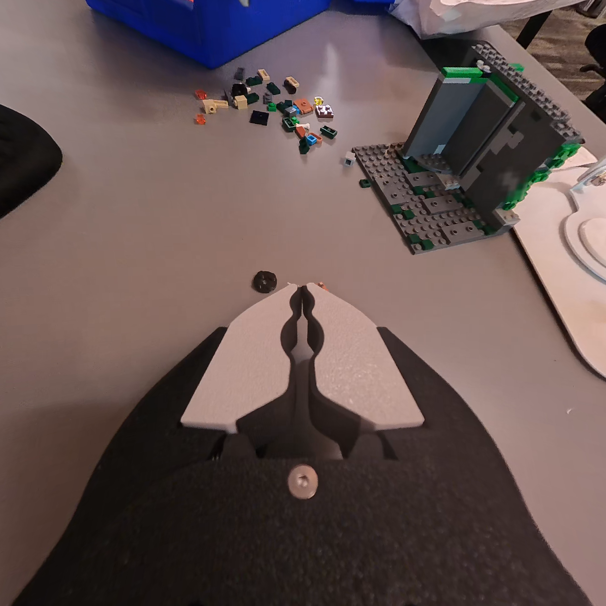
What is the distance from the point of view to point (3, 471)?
118 mm

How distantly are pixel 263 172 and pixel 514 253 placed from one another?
227mm

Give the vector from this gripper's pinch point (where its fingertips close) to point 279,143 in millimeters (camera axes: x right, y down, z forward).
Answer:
(-23, -143, 98)

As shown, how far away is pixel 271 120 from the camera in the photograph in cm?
25.5

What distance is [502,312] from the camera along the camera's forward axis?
0.625 ft

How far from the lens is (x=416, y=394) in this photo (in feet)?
0.233

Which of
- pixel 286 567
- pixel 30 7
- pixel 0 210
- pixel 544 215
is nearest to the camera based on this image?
pixel 286 567

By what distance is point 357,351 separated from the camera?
0.280ft

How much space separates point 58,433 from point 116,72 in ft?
1.094

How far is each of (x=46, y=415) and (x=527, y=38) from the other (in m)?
2.748

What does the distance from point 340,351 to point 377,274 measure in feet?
0.399

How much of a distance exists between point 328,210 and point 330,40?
1.015ft

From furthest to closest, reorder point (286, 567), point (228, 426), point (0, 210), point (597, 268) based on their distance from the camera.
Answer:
point (597, 268) > point (0, 210) > point (228, 426) > point (286, 567)

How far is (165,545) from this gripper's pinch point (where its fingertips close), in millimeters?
116

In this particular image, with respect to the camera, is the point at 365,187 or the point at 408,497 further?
the point at 365,187

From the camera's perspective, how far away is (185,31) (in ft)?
0.810

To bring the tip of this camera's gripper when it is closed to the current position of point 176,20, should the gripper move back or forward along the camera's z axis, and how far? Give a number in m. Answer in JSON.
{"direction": "forward", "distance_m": 0.098}

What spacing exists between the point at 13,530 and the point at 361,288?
0.700ft

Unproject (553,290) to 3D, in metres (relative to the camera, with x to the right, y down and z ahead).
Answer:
(0.197, -0.010, 0.200)

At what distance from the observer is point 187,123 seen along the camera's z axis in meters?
0.237

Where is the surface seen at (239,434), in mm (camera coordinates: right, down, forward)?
(-15, 31, 60)

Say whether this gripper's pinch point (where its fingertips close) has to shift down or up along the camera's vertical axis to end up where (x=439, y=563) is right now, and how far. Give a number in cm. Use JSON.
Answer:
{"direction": "down", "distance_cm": 4.9}

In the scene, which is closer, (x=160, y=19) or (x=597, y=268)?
(x=597, y=268)

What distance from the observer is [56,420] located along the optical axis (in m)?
0.129

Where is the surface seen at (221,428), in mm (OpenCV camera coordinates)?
(-20, 31, 63)

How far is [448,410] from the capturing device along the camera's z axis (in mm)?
67
